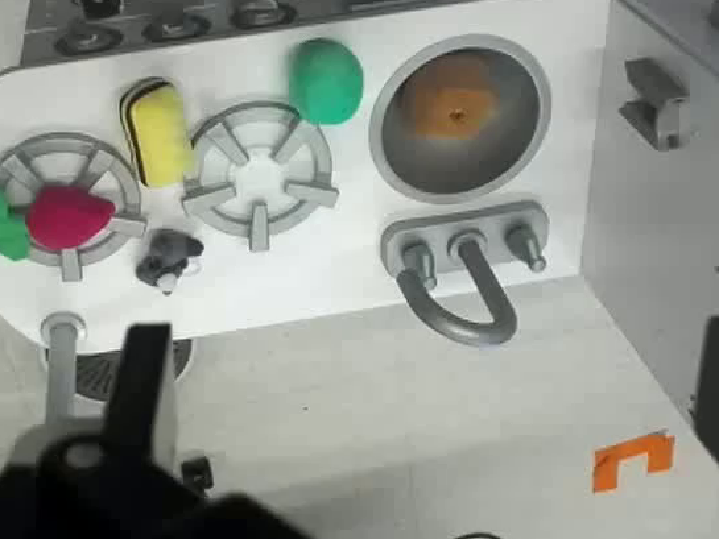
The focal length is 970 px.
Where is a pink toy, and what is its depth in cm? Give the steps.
Pixel: (71, 214)
Edge pixels: (27, 218), (112, 218)
Size in pixels = 112 - 27 = 85 px
Real size: about 7.2 cm
Distance = focal length * real size / size in pixels = 970 * 7.2 / 85 = 82.2 cm
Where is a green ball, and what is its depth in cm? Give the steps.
Pixel: (323, 62)
Edge pixels: (327, 40), (327, 124)
Size in pixels = 124 - 40 = 84 px
Real size: about 6.9 cm
Distance = focal length * real size / size in pixels = 970 * 6.9 / 84 = 79.7 cm
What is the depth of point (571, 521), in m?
2.107
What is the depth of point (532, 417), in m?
1.903
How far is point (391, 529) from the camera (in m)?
2.037
